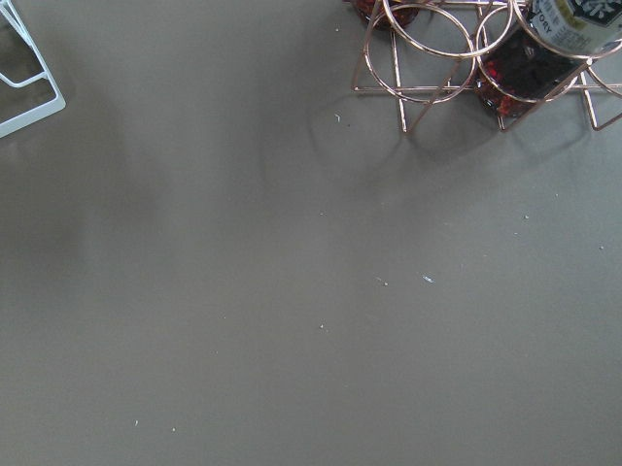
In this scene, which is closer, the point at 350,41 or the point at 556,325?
the point at 556,325

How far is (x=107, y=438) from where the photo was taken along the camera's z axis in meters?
0.322

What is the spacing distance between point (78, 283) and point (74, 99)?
0.154 m

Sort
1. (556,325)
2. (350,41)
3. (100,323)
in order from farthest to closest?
1. (350,41)
2. (556,325)
3. (100,323)

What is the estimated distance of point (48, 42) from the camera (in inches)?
15.01

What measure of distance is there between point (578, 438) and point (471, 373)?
97mm

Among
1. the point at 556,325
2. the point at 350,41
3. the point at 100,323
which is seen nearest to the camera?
the point at 100,323

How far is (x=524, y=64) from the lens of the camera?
33.5 cm

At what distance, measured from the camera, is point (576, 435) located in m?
0.352

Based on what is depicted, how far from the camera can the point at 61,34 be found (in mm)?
384

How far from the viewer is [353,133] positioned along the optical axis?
38.9 cm

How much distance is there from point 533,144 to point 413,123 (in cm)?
11.2

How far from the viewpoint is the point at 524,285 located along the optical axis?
0.373m

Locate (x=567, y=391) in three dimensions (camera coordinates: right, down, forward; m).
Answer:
(0.203, 0.124, 0.358)

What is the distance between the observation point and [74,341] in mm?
334

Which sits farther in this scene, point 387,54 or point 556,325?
point 387,54

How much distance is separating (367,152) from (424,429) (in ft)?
0.740

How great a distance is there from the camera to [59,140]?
0.364 m

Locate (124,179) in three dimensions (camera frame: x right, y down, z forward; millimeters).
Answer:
(-150, -45, 363)

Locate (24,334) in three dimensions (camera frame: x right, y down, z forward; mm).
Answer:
(-211, 73, 332)

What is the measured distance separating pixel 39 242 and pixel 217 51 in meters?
0.214

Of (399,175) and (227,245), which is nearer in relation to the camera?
(227,245)

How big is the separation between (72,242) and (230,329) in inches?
5.51
